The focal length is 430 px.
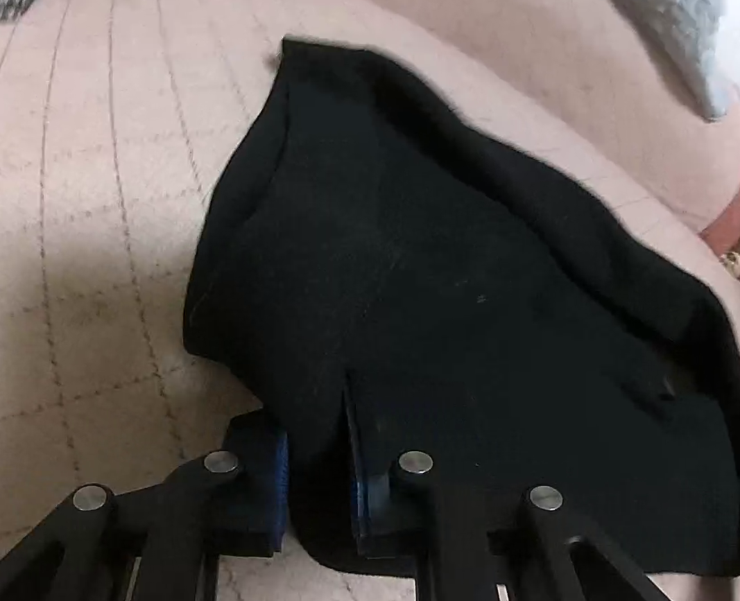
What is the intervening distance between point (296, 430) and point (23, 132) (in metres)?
0.17

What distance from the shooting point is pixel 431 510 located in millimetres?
68

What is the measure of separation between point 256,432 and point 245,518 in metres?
0.03

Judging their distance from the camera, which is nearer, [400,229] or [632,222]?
[400,229]

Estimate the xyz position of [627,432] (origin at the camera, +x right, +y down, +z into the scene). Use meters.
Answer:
(0.141, 0.071, 0.194)

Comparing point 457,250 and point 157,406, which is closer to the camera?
point 157,406

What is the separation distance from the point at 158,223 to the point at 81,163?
0.156 ft

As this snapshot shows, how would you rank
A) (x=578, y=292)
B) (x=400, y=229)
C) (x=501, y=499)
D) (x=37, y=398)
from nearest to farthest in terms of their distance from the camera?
(x=501, y=499) < (x=37, y=398) < (x=400, y=229) < (x=578, y=292)

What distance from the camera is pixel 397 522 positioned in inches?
2.71

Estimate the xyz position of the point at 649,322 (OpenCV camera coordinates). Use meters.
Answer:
(0.182, 0.016, 0.235)

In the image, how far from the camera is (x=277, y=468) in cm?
8.1

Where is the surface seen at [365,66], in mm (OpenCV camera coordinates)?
(1, -131, 216)

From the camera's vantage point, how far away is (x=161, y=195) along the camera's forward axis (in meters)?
0.15

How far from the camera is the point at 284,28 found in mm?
257

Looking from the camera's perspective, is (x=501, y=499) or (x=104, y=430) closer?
(x=501, y=499)

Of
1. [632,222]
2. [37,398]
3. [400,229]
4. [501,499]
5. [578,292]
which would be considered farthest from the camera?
[632,222]

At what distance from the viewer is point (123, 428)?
10.9cm

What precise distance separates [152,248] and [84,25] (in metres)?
0.18

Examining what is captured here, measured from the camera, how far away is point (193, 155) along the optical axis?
16.8 centimetres

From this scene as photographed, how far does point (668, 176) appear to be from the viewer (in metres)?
0.45

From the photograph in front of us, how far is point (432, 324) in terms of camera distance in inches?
6.76

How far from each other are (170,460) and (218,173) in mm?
118
